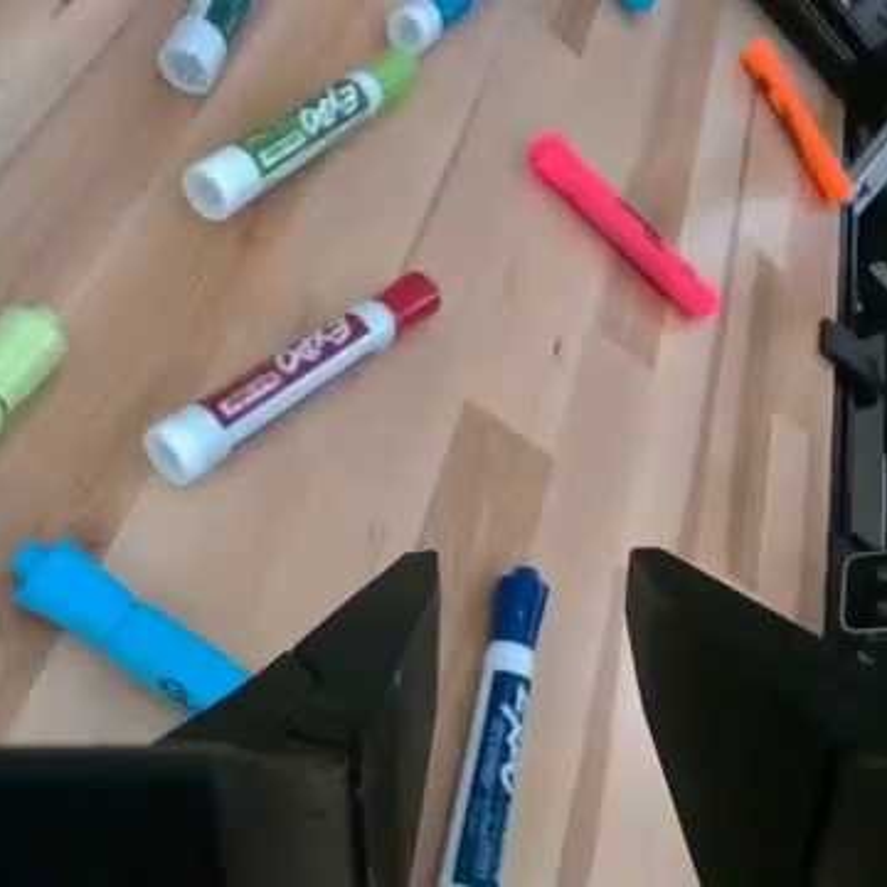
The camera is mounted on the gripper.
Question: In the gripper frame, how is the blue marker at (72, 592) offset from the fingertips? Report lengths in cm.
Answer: The gripper should go 10.7 cm to the left, 4.3 cm down and 7.3 cm forward.

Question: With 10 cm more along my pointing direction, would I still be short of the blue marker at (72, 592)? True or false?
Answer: false

